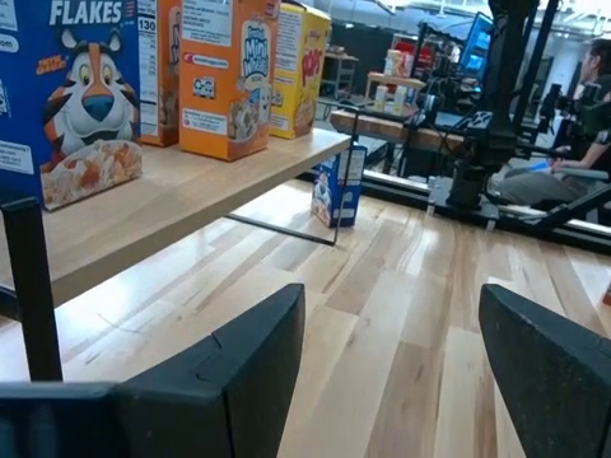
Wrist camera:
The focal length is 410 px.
Input: Is the target, the blue cereal box located at <45, 83>, left or right of where the fingers are?
Output: Left.
Input: Tell me the along-axis distance from the gripper's tips to the blue cereal box located at <45, 83>.
Output: 84 mm.
Input: Per the end effector's camera, does it need to go up or down to point at the blue cereal box located at <45, 83>?
Output: Up.
